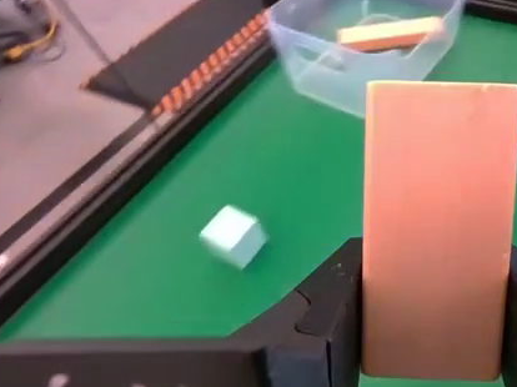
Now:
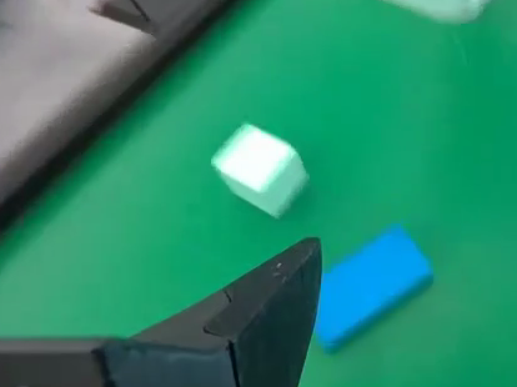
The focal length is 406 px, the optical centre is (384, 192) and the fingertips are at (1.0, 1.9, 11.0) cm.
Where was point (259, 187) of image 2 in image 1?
[230, 248]
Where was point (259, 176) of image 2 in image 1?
[230, 242]
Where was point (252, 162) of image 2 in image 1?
[226, 232]
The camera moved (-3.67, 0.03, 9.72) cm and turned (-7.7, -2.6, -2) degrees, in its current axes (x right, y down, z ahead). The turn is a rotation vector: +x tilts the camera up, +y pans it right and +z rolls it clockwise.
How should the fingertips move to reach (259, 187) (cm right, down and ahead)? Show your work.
Same point in image 1: (230, 248)
Lens distortion: small
With the camera's turn undone = (230, 248) rotated by (7.7, 2.6, 2) degrees = (251, 188)
Disparity in x = 251 − 259 = -8 px, too small to triangulate
Estimated depth ≈ 19.6 cm
Right of the camera = (x − centre x) × depth / focal length = (259 − 384) × 19.6 / 406 = -6.0 cm
Down from the camera = (y − centre y) × depth / focal length = (187 − 192) × 19.6 / 406 = -0.2 cm
From the fingertips = (right, down, depth) − fingertips = (-6.0, -0.2, 19.6) − (1.0, 1.9, 11.0) = (-7.0, -2.1, 8.6) cm
Between the fingers? no
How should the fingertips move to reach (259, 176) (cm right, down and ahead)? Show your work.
Same point in image 1: (230, 242)
Lens distortion: small
With the camera's turn undone = (230, 242) rotated by (7.7, 2.6, 2) degrees = (251, 182)
Disparity in x = 251 − 259 = -8 px, too small to triangulate
Estimated depth ≈ 19.6 cm
Right of the camera = (x − centre x) × depth / focal length = (259 − 384) × 19.6 / 406 = -6.0 cm
Down from the camera = (y − centre y) × depth / focal length = (176 − 192) × 19.6 / 406 = -0.8 cm
From the fingertips = (right, down, depth) − fingertips = (-6.0, -0.8, 19.6) − (1.0, 1.9, 11.0) = (-7.0, -2.7, 8.6) cm
Between the fingers? no
